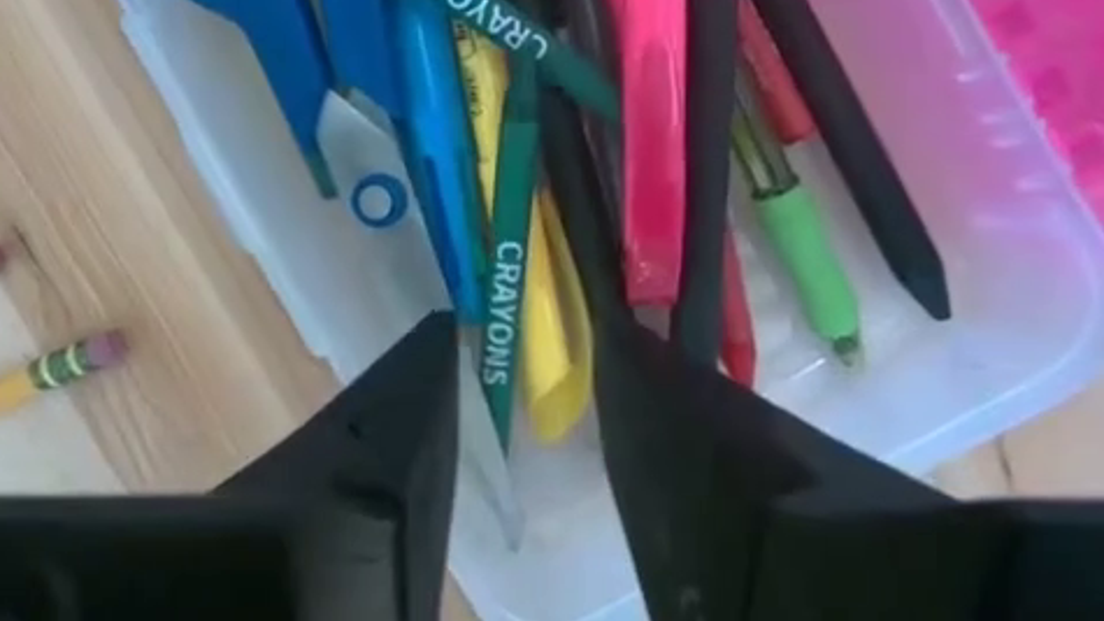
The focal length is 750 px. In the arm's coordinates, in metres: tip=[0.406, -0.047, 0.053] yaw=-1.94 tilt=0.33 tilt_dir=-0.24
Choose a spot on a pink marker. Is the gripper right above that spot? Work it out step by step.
Pink marker: at (656, 291)
Spot straight below the gripper: (514, 295)
Gap right in the image: about 0.028 m
Gap up in the image: about 0.001 m
Image right, in the arm's axes = (cos(yaw), sin(yaw)) = (cos(-1.94), sin(-1.94)) = (-0.361, -0.933)
Image up, in the arm's axes = (-sin(yaw), cos(yaw)) = (0.933, -0.361)
Move = gap right * image right + gap up * image up = 0.028 * (-0.361, -0.933) + 0.001 * (0.933, -0.361) = (-0.009, -0.026) m
New position = tip + move = (0.406, -0.047) + (-0.009, -0.026) = (0.397, -0.073) m
Distance to move = sqrt((-0.009)^2 + (-0.026)^2) = 0.028 m
Lined up (within 0.02 m)? 0.028 >= 0.02, so no
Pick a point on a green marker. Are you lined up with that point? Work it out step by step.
Green marker: at (786, 205)
Spot straight below the gripper: (514, 295)
Gap right in the image: about 0.056 m
Gap up in the image: about 0.018 m
Image right, in the arm's axes = (cos(yaw), sin(yaw)) = (cos(-1.94), sin(-1.94)) = (-0.361, -0.933)
Image up, in the arm's axes = (-sin(yaw), cos(yaw)) = (0.933, -0.361)
Move = gap right * image right + gap up * image up = 0.056 * (-0.361, -0.933) + 0.018 * (0.933, -0.361) = (-0.003, -0.059) m
New position = tip + move = (0.406, -0.047) + (-0.003, -0.059) = (0.403, -0.106) m
Distance to move = sqrt((-0.003)^2 + (-0.059)^2) = 0.059 m
Lined up (within 0.02 m)? 0.059 >= 0.02, so no
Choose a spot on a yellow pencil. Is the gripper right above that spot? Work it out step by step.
Yellow pencil: at (94, 354)
Spot straight below the gripper: (514, 295)
Gap right in the image: about -0.099 m
Gap up in the image: about -0.017 m
Image right, in the arm's axes = (cos(yaw), sin(yaw)) = (cos(-1.94), sin(-1.94)) = (-0.361, -0.933)
Image up, in the arm's axes = (-sin(yaw), cos(yaw)) = (0.933, -0.361)
Move = gap right * image right + gap up * image up = -0.099 * (-0.361, -0.933) + (-0.017) * (0.933, -0.361) = (0.020, 0.099) m
New position = tip + move = (0.406, -0.047) + (0.020, 0.099) = (0.426, 0.052) m
Distance to move = sqrt(0.020^2 + 0.099^2) = 0.101 m
Lined up (within 0.02 m)? 0.101 >= 0.02, so no
